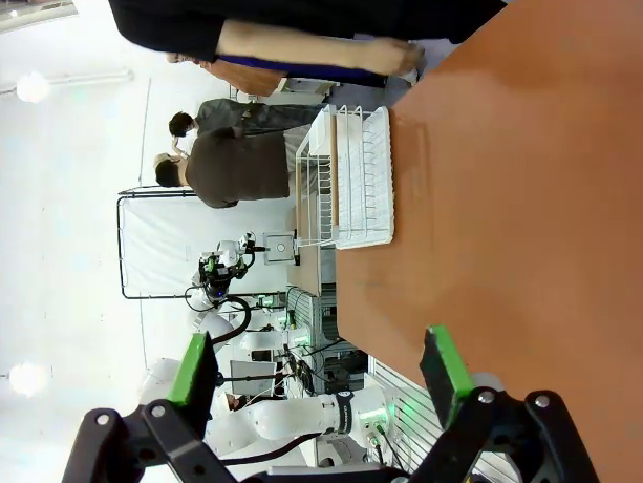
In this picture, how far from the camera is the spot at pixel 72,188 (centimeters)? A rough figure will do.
I'd say 375 cm.

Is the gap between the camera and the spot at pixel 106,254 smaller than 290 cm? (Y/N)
N

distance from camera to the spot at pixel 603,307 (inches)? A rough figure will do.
It's about 12 in away.

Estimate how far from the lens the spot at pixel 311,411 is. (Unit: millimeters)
Close to 1012 mm.

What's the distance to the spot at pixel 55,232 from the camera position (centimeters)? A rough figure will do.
It's about 365 cm away.

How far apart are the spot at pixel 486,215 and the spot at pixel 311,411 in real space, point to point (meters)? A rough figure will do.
It comes to 0.77 m.

